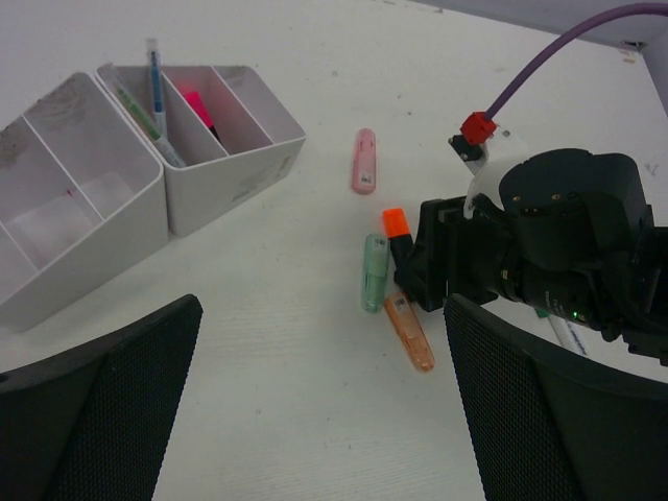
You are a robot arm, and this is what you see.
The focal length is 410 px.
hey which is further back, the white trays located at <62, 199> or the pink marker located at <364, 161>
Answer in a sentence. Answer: It would be the pink marker.
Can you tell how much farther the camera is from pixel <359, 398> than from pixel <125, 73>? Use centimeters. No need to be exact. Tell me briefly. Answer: 10 cm.
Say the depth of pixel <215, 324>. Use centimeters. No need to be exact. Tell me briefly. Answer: 37 cm or so.
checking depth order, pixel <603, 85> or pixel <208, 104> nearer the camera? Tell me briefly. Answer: Pixel <208, 104>, by the look of it.
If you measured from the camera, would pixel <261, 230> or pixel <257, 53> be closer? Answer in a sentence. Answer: It's pixel <261, 230>.
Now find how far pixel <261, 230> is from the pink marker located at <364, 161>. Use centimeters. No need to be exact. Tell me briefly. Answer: Straight line: 15 cm.
